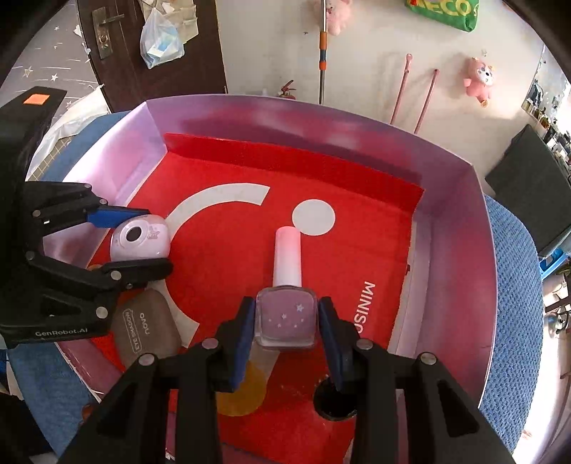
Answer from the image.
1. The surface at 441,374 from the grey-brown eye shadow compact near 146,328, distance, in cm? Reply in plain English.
Roughly 15.0 centimeters.
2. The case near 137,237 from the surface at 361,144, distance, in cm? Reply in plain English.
Roughly 17.5 centimeters.
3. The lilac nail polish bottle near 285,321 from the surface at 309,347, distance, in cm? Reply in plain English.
Roughly 2.0 centimeters.
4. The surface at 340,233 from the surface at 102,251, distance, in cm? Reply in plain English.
Roughly 21.5 centimeters.
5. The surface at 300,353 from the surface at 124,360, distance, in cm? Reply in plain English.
Roughly 11.7 centimeters.
